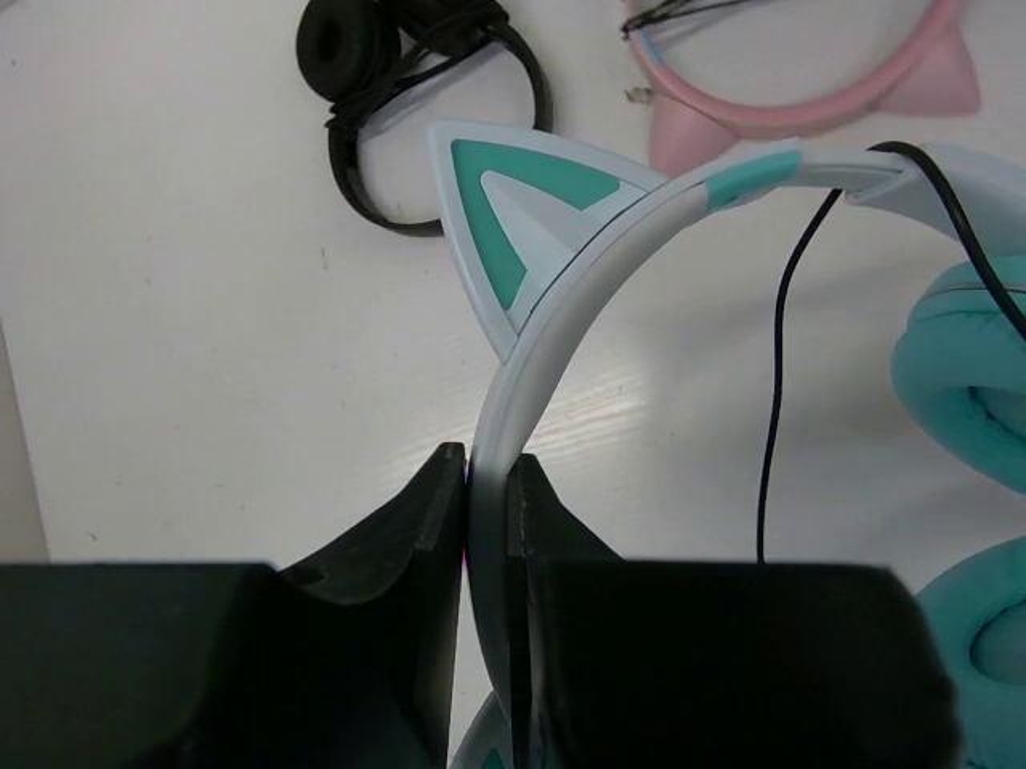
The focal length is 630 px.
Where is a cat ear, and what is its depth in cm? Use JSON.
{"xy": [525, 193], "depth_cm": 12.9}
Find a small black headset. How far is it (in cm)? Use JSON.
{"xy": [355, 63], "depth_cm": 38.1}
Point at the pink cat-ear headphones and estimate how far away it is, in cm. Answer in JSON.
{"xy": [927, 79], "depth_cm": 32.0}
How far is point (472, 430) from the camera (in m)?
0.402
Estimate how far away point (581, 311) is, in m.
0.128
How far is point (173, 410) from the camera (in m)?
0.466
